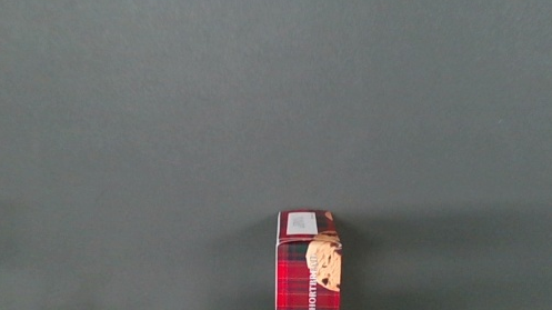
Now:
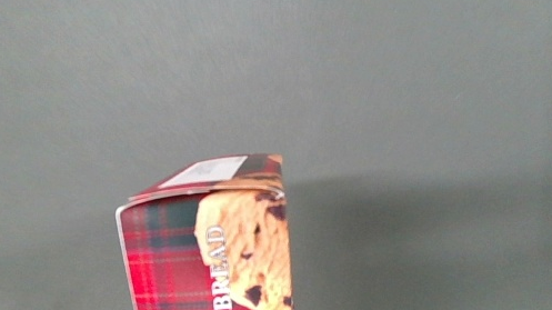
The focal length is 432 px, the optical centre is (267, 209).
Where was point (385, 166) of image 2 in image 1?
[423, 181]
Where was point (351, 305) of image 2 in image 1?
out of view
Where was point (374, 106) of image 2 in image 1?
[419, 122]
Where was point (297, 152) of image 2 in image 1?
[339, 160]
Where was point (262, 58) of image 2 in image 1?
[317, 65]
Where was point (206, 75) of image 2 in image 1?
[260, 75]
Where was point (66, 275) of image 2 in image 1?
[96, 258]
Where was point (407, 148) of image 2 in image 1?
[445, 166]
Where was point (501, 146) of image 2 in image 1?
[535, 173]
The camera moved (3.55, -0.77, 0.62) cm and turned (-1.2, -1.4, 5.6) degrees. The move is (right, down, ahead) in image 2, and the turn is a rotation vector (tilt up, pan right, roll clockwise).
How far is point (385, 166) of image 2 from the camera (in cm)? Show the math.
In image 1: (423, 181)
Lens distortion: small
With the camera's turn undone = (423, 181) rotated by (1.2, 1.4, -5.6) degrees = (431, 156)
Shift in x = 431 − 385 = 46 px
Pixels from centre = 431 − 267 = 164 px
Depth = (focal length × move right − pixels from centre × move ahead) ÷ shift = (432 × 3.55 − 164 × 0.62) ÷ 46 = (1533.6 − 101.68) ÷ 46 = 1431.92 ÷ 46 = 31.1 cm
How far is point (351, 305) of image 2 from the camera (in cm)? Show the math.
In image 1: out of view, so can't triangulate
Depth by eye ≈ 33.1 cm
